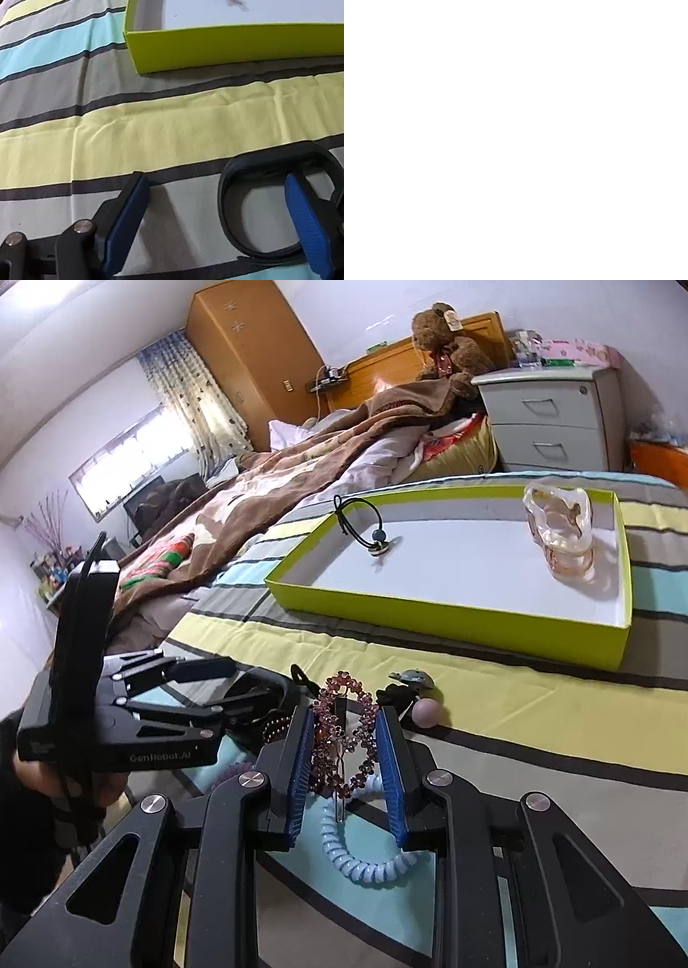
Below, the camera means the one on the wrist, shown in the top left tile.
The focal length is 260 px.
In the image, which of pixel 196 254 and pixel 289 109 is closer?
pixel 196 254

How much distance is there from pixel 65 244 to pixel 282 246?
0.302ft

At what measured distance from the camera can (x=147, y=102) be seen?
15.3cm

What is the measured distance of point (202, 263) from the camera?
0.356 feet

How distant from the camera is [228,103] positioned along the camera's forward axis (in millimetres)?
144

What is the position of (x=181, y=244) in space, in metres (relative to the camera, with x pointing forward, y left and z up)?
(0.114, -0.003, -0.050)

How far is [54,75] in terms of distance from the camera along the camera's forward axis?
7.06 inches

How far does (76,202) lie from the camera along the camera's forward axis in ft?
0.431

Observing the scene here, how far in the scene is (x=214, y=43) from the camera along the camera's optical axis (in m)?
0.137

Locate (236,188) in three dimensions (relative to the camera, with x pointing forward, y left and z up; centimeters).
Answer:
(12.2, -3.1, -2.4)

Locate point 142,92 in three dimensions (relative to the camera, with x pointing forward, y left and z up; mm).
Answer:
(157, 19, 29)

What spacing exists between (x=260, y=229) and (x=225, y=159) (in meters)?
0.040

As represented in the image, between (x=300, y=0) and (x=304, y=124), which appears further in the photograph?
(x=300, y=0)

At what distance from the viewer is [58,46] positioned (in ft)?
0.643

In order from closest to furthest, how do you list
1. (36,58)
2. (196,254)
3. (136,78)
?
1. (196,254)
2. (136,78)
3. (36,58)

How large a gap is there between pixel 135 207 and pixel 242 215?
0.050m

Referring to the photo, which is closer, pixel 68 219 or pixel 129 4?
pixel 68 219

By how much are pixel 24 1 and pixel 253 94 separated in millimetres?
320

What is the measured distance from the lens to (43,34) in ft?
0.690

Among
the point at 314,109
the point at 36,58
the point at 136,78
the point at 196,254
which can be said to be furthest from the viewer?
the point at 36,58

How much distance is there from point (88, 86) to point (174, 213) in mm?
102

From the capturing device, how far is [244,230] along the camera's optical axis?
0.112m

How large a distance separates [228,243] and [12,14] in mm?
342
